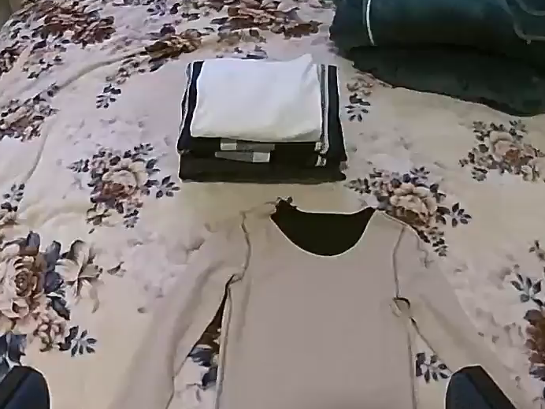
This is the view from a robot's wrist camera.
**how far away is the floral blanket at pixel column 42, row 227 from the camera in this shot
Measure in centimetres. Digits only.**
81.7

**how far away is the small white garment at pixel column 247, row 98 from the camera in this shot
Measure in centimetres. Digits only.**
79.3

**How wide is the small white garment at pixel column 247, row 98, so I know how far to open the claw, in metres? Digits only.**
0.210

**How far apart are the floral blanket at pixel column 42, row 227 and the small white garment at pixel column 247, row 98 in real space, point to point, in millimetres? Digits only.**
430

